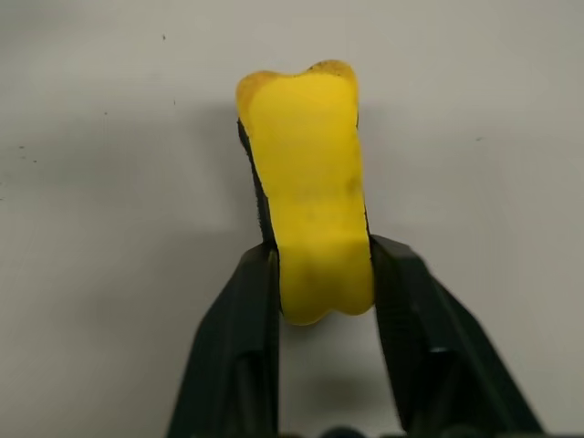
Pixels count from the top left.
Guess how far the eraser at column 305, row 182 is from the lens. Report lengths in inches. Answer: About 3.7 inches
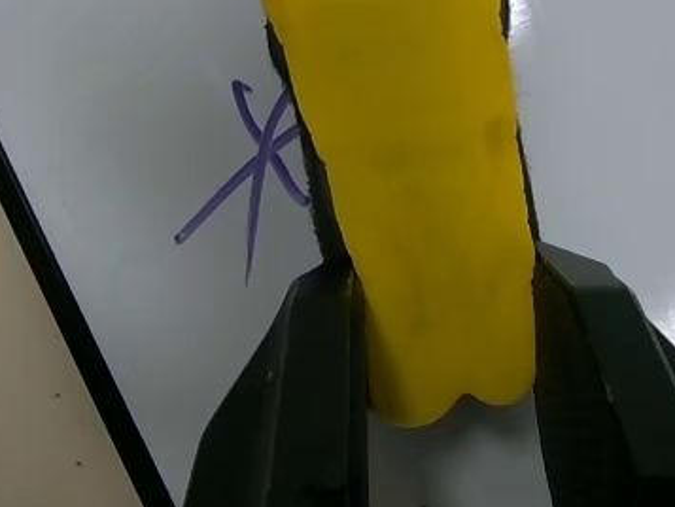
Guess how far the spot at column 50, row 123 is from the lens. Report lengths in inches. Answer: About 5.3 inches
